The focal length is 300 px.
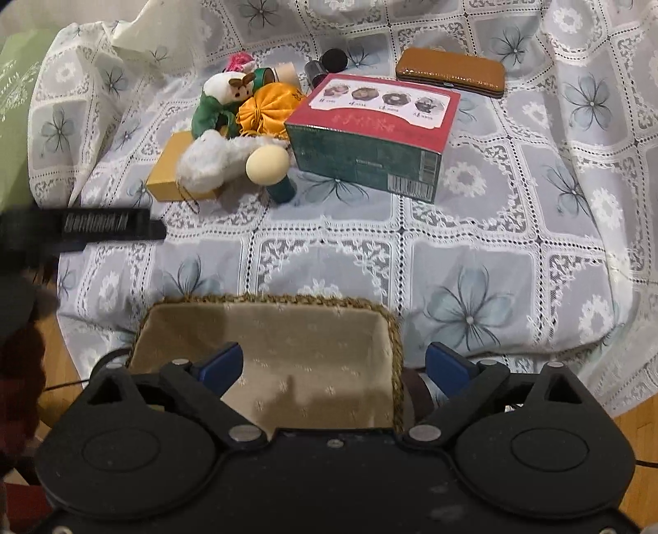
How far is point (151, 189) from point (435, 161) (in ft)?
0.959

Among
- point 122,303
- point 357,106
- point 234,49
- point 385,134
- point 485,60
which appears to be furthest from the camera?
point 234,49

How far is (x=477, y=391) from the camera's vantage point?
0.227ft

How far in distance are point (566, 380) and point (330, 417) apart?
9.43 inches

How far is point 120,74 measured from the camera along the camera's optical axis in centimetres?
38.8

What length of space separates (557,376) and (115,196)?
0.472 m

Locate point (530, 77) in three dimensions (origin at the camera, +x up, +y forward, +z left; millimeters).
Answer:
(267, 300, -269)

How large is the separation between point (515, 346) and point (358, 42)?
1.501 ft

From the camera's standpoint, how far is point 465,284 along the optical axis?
0.223 meters

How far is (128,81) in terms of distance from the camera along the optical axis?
41.0 centimetres

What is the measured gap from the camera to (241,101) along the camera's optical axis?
294 mm

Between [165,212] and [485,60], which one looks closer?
[165,212]

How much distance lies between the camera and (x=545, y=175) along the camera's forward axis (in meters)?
0.244

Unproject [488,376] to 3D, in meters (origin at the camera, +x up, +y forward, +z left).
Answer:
(-0.030, 0.076, -0.043)

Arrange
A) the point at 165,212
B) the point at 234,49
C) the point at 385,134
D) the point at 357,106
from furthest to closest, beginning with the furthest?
the point at 234,49 → the point at 165,212 → the point at 357,106 → the point at 385,134

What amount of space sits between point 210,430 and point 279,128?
30.2 centimetres

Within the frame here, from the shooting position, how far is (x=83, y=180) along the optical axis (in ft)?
1.163

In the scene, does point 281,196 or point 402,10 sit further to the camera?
point 402,10

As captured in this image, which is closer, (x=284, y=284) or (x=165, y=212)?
(x=284, y=284)

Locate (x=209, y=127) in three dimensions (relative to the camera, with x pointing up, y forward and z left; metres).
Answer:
(0.155, 0.288, 0.139)

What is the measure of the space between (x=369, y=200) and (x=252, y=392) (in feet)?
0.723

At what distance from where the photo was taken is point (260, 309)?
9.55 inches

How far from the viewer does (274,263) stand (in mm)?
251
